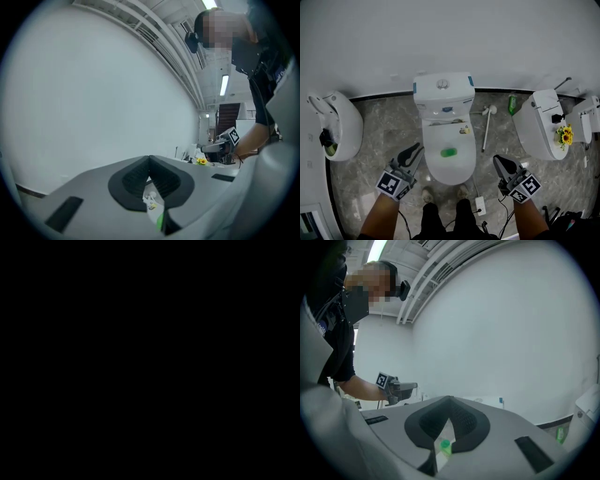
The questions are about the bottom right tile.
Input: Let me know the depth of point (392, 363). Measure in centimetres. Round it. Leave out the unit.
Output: 111
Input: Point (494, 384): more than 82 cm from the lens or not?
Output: nope
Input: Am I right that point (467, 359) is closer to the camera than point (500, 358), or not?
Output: nope
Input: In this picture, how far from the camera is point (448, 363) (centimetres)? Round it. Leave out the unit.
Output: 79
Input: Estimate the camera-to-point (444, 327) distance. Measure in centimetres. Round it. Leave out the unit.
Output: 88
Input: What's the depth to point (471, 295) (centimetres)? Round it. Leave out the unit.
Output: 62
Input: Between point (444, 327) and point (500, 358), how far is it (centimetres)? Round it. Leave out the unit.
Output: 74
